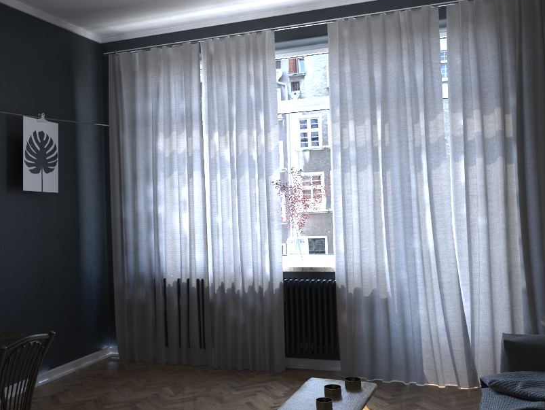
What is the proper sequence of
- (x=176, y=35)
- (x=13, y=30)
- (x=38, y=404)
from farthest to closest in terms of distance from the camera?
(x=176, y=35) > (x=13, y=30) > (x=38, y=404)

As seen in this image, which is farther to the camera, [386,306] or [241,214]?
[241,214]

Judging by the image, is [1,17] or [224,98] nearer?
[1,17]

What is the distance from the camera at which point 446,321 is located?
4.39 meters

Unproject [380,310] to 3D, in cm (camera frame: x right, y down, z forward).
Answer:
(81, 79, 458)

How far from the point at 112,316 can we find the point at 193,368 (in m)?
1.05

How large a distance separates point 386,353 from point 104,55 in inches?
139

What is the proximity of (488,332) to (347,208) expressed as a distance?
133 centimetres

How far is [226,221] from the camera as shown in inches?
197

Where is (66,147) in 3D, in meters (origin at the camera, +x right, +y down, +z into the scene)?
(-1.78, -0.49, 5.13)

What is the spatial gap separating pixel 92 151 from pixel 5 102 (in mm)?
1117

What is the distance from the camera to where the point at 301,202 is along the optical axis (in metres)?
4.94

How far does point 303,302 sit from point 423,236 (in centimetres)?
109

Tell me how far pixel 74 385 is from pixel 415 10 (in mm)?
3875

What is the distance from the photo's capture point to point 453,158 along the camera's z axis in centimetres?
444

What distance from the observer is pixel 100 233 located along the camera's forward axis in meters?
5.55

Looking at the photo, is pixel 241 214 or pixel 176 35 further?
pixel 176 35

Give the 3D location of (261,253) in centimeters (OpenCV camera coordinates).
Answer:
(-9, 39, 488)

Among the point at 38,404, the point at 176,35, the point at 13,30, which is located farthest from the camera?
the point at 176,35

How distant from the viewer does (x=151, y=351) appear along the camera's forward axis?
528cm

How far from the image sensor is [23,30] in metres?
4.67

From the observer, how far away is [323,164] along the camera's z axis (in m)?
5.16

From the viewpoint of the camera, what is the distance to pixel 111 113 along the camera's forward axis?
5390mm
